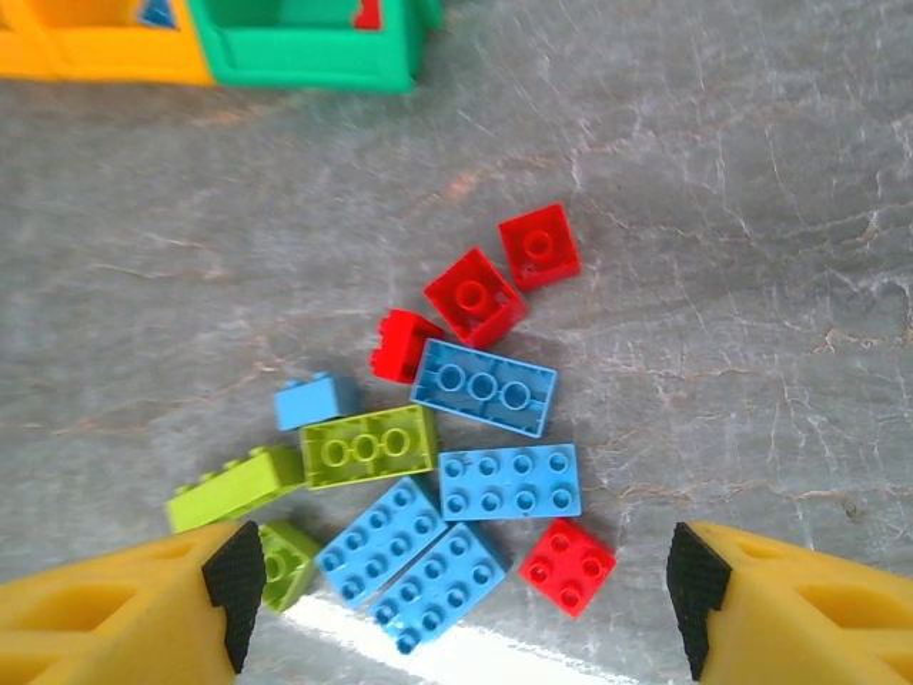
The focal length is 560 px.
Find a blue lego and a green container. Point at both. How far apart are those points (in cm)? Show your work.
Blue lego: at (490, 388), depth ≈ 27.1 cm
Green container: at (274, 43), depth ≈ 29.1 cm
Offset in the image plane ≈ 21.2 cm
Depth offset = 29.1 - 27.1 = 2.0 cm
Distance = sqrt(offset in the image plane^2 + depth offset^2) = sqrt(21.2^2 + 2.0^2) = 21.3 cm
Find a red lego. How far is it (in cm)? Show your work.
Pixel: (568, 564)
Opposite edges: (538, 544), (598, 588)
Span in pixels = sqrt((598 - 538)^2 + (588 - 544)^2) = 74 px
Actual span ≈ 3.1 cm
Depth = focal length * actual span / span in pixels = 560 * 3.1 / 74 = 23.5 cm
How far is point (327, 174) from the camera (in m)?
0.324
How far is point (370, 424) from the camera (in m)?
0.279
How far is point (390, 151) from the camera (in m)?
0.316
